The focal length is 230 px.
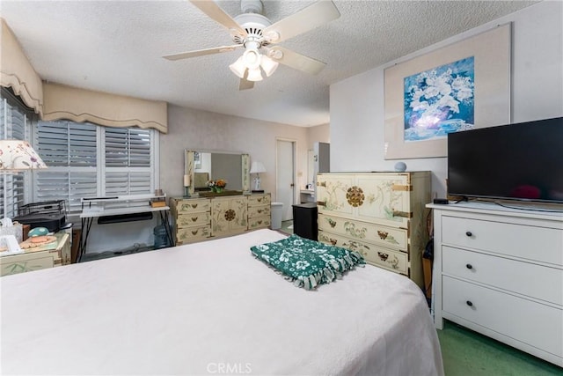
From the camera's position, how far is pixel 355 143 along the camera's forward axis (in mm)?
2988

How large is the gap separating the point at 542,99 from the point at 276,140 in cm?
428

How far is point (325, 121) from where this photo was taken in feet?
17.4

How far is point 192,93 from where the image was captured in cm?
352

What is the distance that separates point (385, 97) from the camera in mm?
2662

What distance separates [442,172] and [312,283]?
1.94 metres

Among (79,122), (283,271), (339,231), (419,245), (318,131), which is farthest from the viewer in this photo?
(318,131)

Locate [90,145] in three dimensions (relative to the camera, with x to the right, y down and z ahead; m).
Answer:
(-2.89, -0.64, 3.50)

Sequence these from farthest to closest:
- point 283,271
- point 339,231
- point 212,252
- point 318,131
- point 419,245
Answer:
point 318,131, point 339,231, point 419,245, point 212,252, point 283,271

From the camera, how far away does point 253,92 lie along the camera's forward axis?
11.5 ft

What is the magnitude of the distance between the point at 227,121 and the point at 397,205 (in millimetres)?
3679

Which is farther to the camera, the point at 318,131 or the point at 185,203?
the point at 318,131

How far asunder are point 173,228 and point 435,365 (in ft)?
12.6

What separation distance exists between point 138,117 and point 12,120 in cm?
136

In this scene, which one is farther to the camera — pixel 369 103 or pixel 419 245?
pixel 369 103

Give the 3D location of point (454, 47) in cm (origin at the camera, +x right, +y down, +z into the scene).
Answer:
(161, -131, 216)

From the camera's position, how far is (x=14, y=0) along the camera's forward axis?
1649mm

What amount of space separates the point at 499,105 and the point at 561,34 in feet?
1.75

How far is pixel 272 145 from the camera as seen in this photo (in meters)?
5.38

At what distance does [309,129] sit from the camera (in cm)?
602

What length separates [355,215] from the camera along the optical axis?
8.13 feet

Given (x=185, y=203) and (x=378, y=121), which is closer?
(x=378, y=121)

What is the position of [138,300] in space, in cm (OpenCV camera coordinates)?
(-63, 49, 102)
